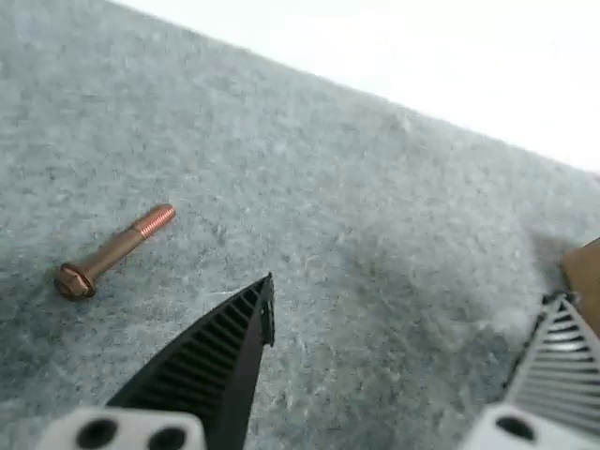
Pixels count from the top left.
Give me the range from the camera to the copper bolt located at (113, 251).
The camera is 0.216 metres from the copper bolt located at (113, 251).
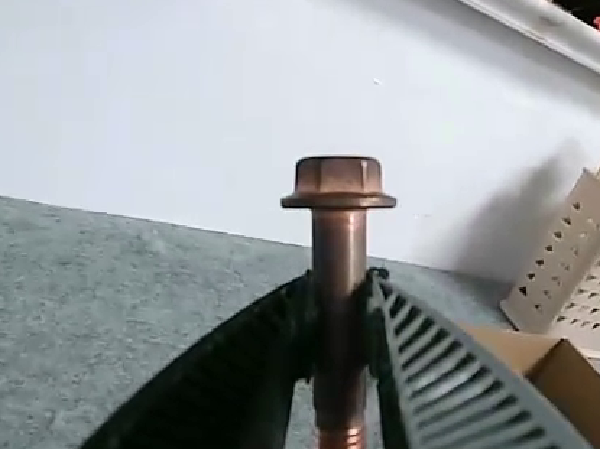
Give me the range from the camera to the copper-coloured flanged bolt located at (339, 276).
The camera is 0.116 metres from the copper-coloured flanged bolt located at (339, 276).
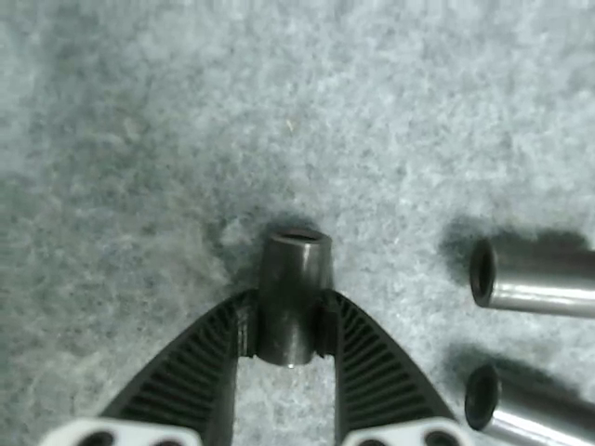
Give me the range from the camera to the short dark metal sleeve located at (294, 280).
The camera is 0.106 metres from the short dark metal sleeve located at (294, 280).
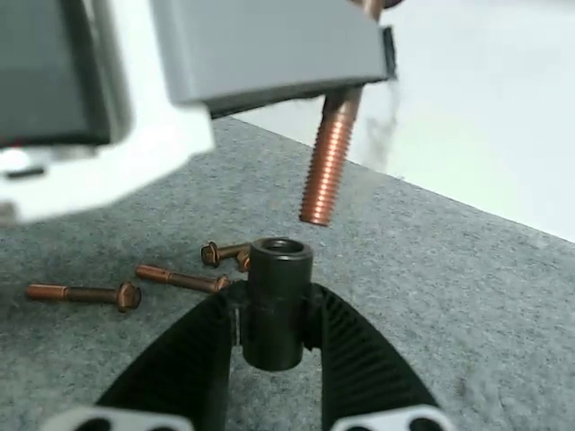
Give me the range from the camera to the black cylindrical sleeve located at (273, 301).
The camera is 0.114 metres from the black cylindrical sleeve located at (273, 301).
